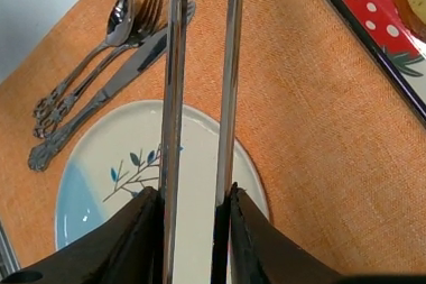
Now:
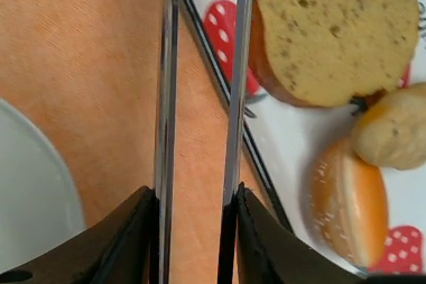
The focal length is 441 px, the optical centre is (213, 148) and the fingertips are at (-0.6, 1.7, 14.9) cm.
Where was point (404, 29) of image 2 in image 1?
out of view
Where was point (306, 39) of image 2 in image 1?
out of view
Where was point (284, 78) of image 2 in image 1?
out of view
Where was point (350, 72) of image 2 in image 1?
out of view
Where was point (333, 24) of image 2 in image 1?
out of view
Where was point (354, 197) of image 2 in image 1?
out of view
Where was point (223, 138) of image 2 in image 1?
[384, 102]
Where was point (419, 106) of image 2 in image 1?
out of view
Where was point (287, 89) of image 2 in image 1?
out of view
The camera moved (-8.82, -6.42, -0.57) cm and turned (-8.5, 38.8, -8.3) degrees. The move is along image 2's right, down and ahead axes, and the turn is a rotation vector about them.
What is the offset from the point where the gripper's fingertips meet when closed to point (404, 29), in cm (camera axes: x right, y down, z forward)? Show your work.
Match in image 1: out of view, so can't triangulate
Depth by eye ~ 29.4 cm
Right of the camera = (x - centre x) * depth / focal length = (404 - 213) * 29.4 / 441 = 12.7 cm
Down from the camera = (y - centre y) * depth / focal length = (29 - 148) * 29.4 / 441 = -7.9 cm
From the fingertips = (right, down, depth) - fingertips = (12.7, -7.9, 29.4) - (-0.6, 1.7, 14.9) = (13.3, -9.6, 14.5) cm
Is that point where the fingertips would close? no
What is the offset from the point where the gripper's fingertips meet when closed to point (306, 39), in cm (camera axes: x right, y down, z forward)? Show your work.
Match in image 1: out of view, so can't triangulate
Depth by eye ~ 28.2 cm
Right of the camera = (x - centre x) * depth / focal length = (306 - 213) * 28.2 / 441 = 5.9 cm
Down from the camera = (y - centre y) * depth / focal length = (39 - 148) * 28.2 / 441 = -7.0 cm
From the fingertips = (right, down, depth) - fingertips = (5.9, -7.0, 28.2) - (-0.6, 1.7, 14.9) = (6.5, -8.7, 13.3) cm
Is that point where the fingertips would close? no
